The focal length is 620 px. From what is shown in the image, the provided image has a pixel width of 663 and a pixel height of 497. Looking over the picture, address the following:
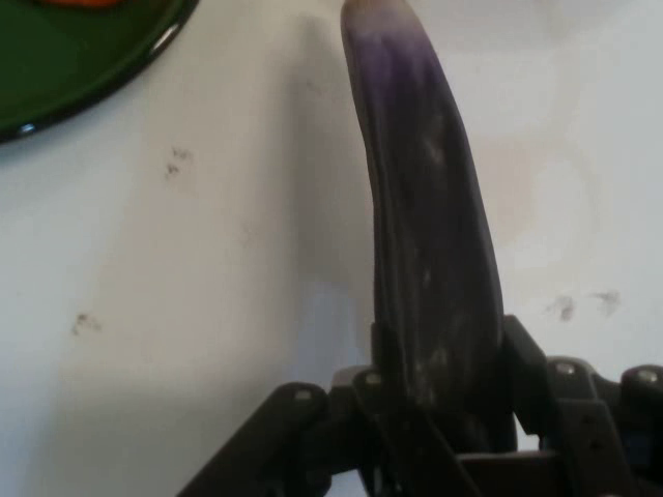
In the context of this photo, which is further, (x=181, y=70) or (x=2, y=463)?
(x=181, y=70)

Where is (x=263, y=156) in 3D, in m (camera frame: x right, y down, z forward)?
(-0.029, -0.039, 0.267)

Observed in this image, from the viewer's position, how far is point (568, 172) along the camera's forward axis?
0.928ft

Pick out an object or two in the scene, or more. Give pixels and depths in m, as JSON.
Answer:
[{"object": "eggplant", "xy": [430, 249], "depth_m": 0.168}]

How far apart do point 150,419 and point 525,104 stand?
0.689 ft

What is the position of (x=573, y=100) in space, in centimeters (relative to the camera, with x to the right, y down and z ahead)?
(11.0, -6.7, 28.8)

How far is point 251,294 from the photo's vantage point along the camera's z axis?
10.16 inches

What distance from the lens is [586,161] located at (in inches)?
11.22

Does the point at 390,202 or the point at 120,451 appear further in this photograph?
the point at 120,451

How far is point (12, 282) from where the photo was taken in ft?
0.814

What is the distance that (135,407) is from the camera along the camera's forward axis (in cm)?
24.7

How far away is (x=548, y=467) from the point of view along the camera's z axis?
11.0 centimetres

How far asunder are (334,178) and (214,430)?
11.4cm

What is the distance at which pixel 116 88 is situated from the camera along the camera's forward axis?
238 mm

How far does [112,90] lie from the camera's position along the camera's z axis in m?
0.238

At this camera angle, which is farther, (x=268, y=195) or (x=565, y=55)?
(x=565, y=55)

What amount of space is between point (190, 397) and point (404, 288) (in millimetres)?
124

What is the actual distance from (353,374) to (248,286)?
12.1cm
